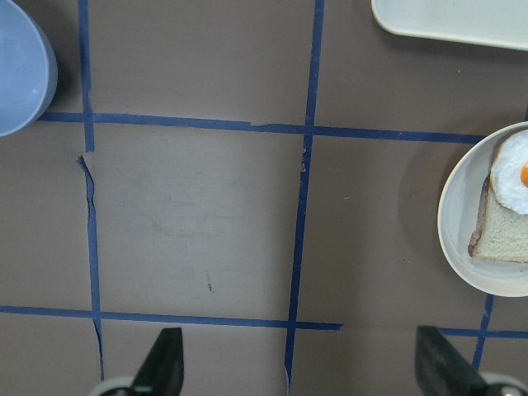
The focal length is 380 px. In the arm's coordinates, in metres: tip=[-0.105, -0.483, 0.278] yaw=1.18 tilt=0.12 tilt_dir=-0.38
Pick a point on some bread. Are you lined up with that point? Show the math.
Bread: at (499, 238)
Spot straight below the gripper: (276, 193)
Error right in the picture ≈ 0.250 m
Error up in the picture ≈ -0.051 m
Picture right, in the arm's axes = (cos(yaw), sin(yaw)) = (cos(1.18), sin(1.18)) = (0.381, 0.925)
Picture up, in the arm's axes = (-sin(yaw), cos(yaw)) = (-0.925, 0.381)
Move = error right · picture right + error up · picture up = 0.250 · (0.381, 0.925) + (-0.051) · (-0.925, 0.381) = (0.142, 0.212) m
Goal = tip + move = (-0.105, -0.483) + (0.142, 0.212) = (0.037, -0.271) m
Distance to move = √(0.142² + 0.212²) = 0.255 m
Lined up (within 0.02 m)? 0.255 ≥ 0.02, so no
